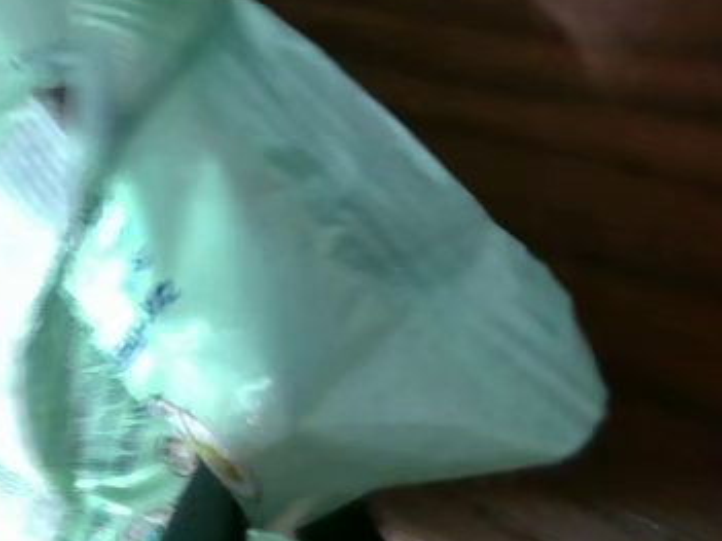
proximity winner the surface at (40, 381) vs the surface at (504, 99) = surface at (504, 99)
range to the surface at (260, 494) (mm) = 71
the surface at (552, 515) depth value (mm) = 78
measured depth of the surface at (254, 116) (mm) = 70
